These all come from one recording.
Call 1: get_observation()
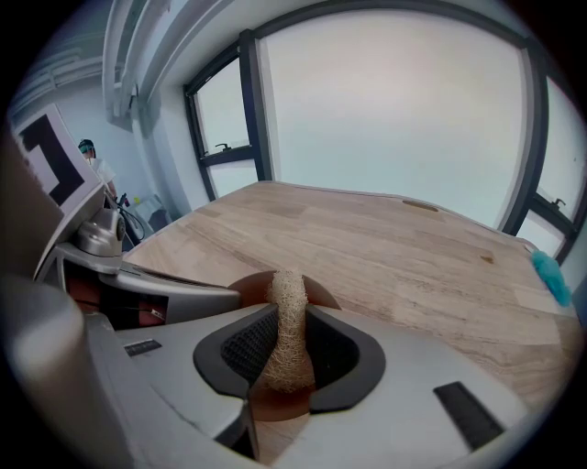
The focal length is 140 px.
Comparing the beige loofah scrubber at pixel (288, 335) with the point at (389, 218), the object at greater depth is the point at (389, 218).
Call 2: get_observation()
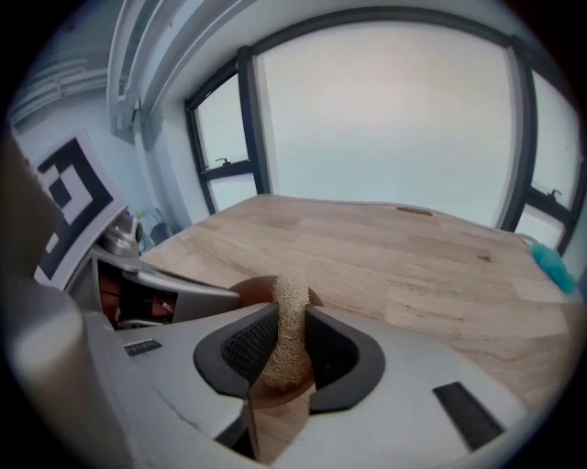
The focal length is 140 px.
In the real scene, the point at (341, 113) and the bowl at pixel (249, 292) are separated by 856 mm, point to point.
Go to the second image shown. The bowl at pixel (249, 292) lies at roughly 127 mm from the camera.
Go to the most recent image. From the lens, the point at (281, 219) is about 379 mm away.
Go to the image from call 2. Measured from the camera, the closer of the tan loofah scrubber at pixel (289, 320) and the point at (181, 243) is the tan loofah scrubber at pixel (289, 320).
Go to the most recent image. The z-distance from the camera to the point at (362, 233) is 275 mm.
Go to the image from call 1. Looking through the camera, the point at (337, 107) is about 542 mm away.
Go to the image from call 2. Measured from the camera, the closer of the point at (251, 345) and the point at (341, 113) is the point at (251, 345).
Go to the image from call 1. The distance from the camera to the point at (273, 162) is 909 mm.
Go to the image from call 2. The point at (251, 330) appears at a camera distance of 68 mm.
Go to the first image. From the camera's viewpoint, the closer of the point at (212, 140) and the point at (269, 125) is the point at (269, 125).
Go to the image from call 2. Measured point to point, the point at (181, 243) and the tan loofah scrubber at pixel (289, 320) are 392 mm apart.
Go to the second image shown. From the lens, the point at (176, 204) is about 1328 mm away.
